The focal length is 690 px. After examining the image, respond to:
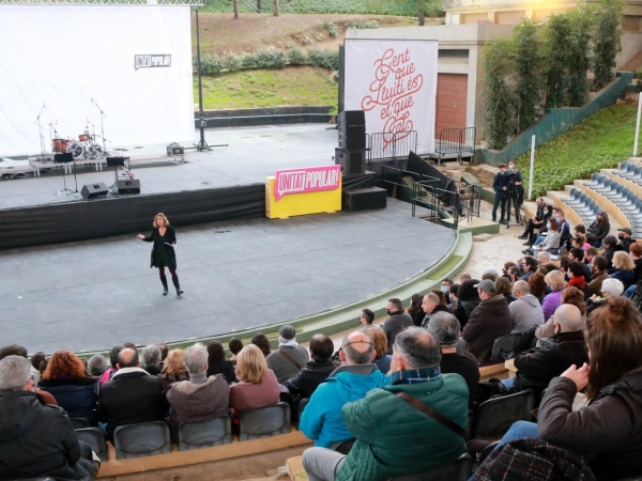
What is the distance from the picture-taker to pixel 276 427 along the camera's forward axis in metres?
5.45

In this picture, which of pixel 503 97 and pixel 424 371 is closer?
pixel 424 371

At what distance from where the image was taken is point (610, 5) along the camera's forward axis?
20875 mm

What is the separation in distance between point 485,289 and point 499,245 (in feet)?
27.8

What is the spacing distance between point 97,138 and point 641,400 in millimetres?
18596

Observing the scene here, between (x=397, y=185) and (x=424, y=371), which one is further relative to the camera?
(x=397, y=185)

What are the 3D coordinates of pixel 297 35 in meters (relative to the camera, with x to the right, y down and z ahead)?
(-1.46, -12.98, 43.48)

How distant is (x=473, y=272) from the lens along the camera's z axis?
13.0 m

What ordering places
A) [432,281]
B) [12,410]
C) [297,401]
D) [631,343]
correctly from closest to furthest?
[631,343] → [12,410] → [297,401] → [432,281]

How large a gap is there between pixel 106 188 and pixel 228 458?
9.94 m

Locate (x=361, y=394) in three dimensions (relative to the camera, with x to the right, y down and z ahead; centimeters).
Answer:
(22, 84, 375)

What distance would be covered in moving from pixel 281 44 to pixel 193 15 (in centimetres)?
696

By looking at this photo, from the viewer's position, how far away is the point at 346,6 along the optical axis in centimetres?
5003

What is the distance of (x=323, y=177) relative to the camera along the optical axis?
15987 mm

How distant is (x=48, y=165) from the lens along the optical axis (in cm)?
1795

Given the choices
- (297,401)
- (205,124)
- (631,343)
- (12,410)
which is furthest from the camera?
(205,124)

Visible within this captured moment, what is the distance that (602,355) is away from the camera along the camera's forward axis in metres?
2.80

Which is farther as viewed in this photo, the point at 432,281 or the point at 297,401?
the point at 432,281

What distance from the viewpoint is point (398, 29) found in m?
26.0

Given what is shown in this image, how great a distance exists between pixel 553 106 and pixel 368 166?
282 inches

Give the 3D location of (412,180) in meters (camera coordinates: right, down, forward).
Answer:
(2.45, -1.62, 18.41)

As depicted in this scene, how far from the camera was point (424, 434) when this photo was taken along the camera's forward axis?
3028mm

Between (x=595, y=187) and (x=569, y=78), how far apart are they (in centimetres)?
601
